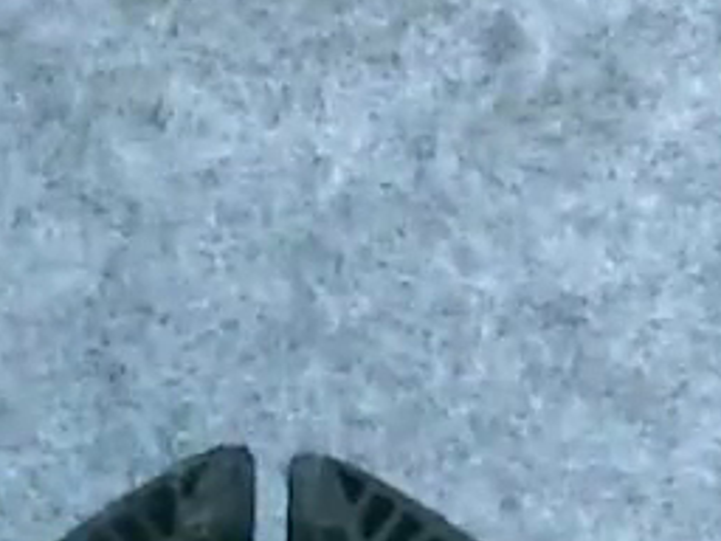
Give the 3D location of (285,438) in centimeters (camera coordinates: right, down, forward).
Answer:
(-0.8, 1.8, 14.1)

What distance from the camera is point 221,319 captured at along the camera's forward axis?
144mm

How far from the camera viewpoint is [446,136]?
0.471 ft

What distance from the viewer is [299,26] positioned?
0.483 ft

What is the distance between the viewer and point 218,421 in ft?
0.466

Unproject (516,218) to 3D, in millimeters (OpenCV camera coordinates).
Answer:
(18, -6, 141)

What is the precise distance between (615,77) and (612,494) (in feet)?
0.153

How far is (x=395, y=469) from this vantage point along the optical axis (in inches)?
5.48

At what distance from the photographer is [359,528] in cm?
11.3

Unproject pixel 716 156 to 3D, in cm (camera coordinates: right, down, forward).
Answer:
(4.0, -1.3, 14.0)

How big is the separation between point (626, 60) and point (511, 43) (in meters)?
0.013

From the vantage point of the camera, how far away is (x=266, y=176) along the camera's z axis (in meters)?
0.145

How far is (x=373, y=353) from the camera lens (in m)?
0.141

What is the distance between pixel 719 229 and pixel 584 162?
17mm

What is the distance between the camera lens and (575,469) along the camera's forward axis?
0.137 meters
